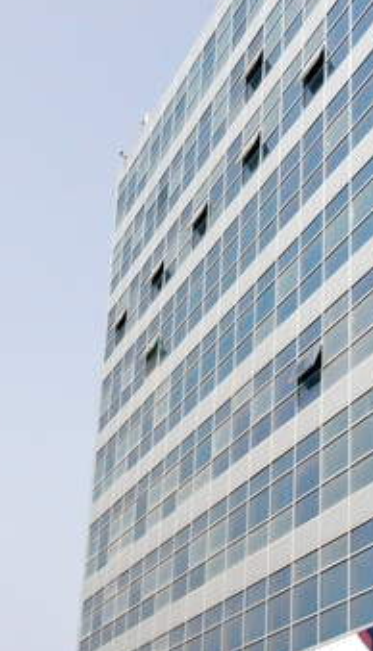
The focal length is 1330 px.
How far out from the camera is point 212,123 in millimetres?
60067

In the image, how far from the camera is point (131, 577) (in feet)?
199

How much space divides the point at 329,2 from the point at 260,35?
7.88 metres

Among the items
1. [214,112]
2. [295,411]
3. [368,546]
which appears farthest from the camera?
[214,112]

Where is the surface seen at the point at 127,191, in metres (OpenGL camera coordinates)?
(-3.30, 7.57, -74.54)

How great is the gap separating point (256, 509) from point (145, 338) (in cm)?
1998

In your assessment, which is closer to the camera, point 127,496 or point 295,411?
point 295,411

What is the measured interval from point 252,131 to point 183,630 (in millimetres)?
19984

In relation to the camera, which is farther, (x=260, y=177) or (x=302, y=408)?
(x=260, y=177)

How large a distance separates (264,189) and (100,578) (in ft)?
77.3

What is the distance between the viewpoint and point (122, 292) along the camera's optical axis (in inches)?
2833

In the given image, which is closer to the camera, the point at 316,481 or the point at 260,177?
the point at 316,481

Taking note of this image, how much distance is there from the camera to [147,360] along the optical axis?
6466cm

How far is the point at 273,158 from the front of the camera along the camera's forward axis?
51334 millimetres

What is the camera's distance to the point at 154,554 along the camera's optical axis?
2278 inches

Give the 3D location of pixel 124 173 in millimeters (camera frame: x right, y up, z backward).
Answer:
(-3594, 8732, -76146)

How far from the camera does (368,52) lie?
143 ft

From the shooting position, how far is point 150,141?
70755 mm

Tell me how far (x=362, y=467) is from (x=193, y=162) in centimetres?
2644

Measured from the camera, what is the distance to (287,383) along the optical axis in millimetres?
46041

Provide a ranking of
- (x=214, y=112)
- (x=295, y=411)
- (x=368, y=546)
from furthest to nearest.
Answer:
(x=214, y=112)
(x=295, y=411)
(x=368, y=546)

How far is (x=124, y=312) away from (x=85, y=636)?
54.3 ft

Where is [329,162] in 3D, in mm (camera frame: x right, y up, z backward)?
(4934, 5620, -45589)
